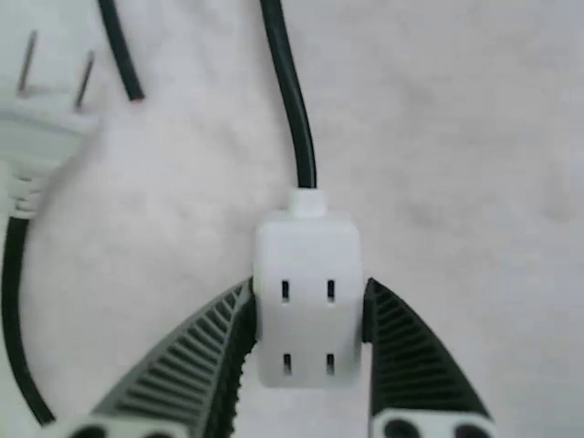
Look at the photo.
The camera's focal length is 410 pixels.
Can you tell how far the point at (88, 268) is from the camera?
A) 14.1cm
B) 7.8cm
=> A)
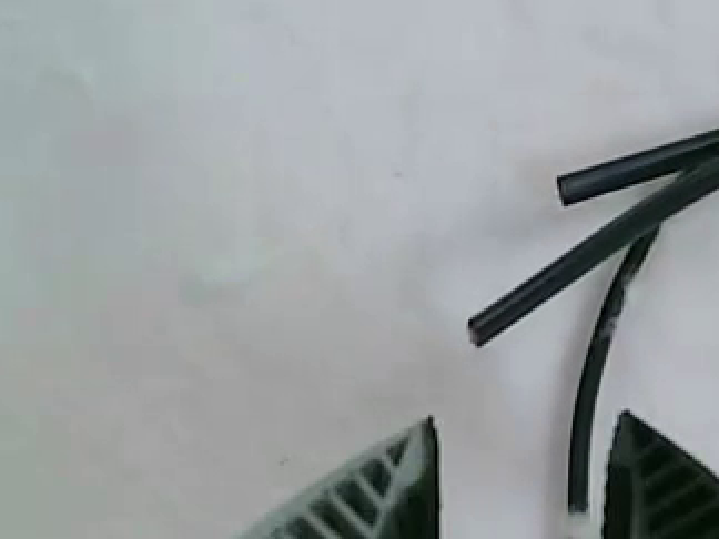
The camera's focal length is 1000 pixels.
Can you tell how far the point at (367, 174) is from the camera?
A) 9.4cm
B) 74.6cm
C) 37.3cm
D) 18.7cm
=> D)
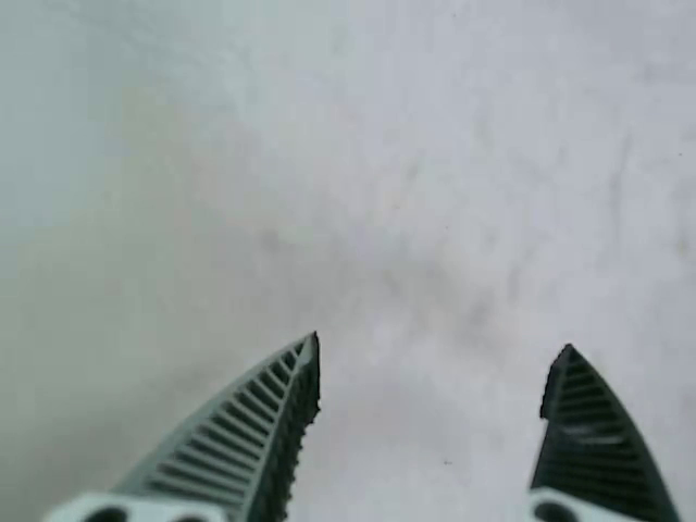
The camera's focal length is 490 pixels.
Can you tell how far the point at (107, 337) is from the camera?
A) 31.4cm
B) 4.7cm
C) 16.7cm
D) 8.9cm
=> C)
